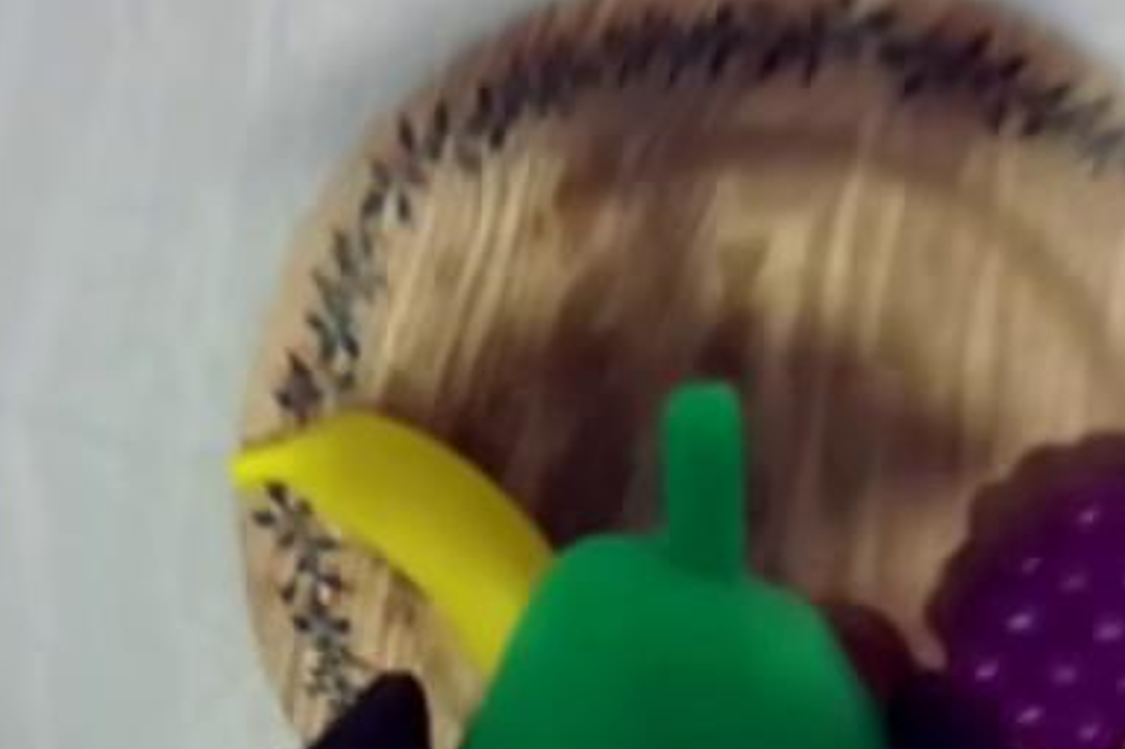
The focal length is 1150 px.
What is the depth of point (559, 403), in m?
0.32
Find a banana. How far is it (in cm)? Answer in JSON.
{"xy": [406, 509], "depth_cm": 28.8}
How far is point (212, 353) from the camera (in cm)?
32.8
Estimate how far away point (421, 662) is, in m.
0.32
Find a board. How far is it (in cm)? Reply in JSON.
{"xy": [859, 221], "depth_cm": 29.9}
